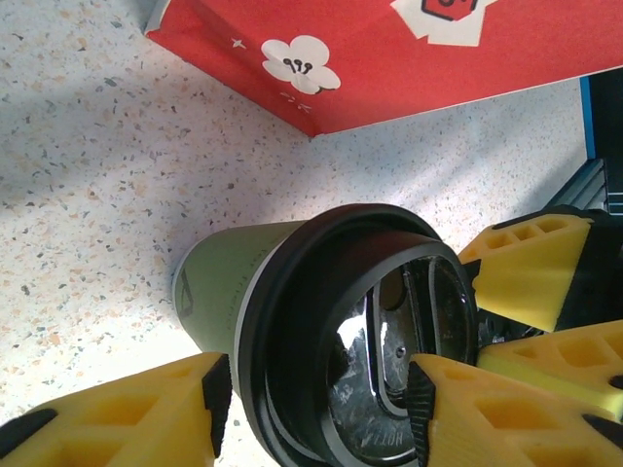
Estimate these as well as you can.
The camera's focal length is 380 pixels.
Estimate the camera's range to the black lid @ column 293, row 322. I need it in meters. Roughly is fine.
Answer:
0.10
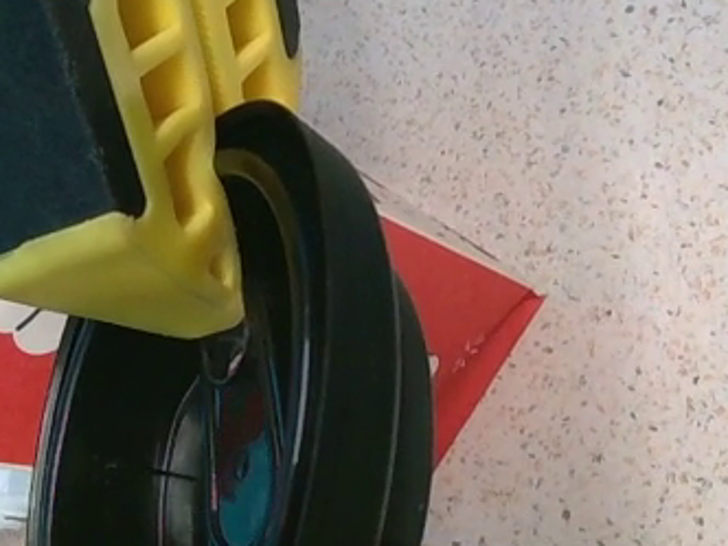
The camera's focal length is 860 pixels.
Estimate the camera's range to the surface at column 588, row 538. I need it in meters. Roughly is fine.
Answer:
0.32
